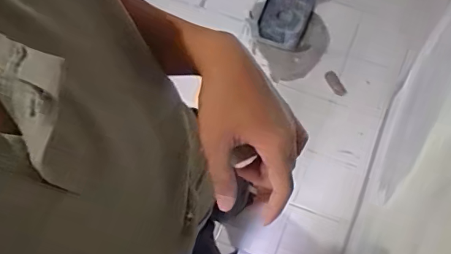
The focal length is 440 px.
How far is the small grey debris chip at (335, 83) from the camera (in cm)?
157.0
